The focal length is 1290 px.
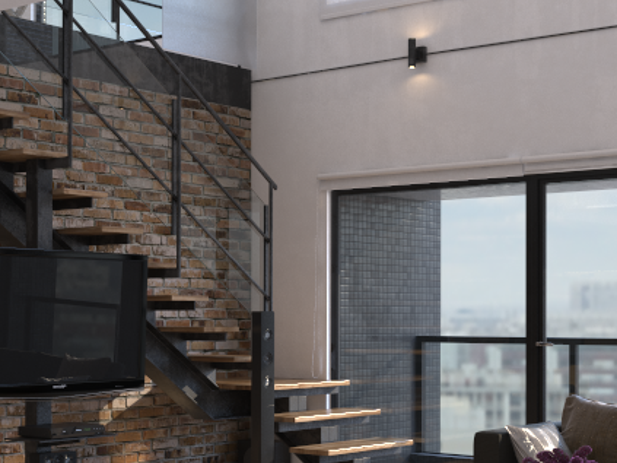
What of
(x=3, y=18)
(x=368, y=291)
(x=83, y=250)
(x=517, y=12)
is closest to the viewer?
(x=3, y=18)

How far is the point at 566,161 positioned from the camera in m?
7.75

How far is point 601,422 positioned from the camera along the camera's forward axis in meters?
6.78

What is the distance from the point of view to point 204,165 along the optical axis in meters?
7.63

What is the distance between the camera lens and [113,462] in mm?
8253

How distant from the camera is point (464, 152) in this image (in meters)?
8.22

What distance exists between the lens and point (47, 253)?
6.70m

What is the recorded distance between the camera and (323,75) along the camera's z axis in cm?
900

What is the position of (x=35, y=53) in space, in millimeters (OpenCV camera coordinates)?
(-1392, -905, 6712)

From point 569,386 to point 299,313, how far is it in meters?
2.11

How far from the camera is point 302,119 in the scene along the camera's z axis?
9.10 metres

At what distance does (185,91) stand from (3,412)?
2.58 meters

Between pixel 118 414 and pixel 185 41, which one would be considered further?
pixel 185 41

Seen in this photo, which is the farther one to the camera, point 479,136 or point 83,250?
point 479,136

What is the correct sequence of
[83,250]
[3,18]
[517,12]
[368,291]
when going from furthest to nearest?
1. [368,291]
2. [517,12]
3. [83,250]
4. [3,18]

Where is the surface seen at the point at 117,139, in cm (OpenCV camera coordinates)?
(-104, -50, 711)

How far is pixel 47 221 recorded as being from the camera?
692 centimetres

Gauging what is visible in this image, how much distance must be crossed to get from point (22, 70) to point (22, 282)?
107 cm

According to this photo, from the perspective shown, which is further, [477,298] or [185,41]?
[185,41]

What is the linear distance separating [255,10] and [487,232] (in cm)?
252

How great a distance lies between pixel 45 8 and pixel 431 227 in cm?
294

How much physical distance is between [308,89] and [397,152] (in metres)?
0.91

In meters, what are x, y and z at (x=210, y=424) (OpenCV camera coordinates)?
(-0.68, 1.34, 8.95)
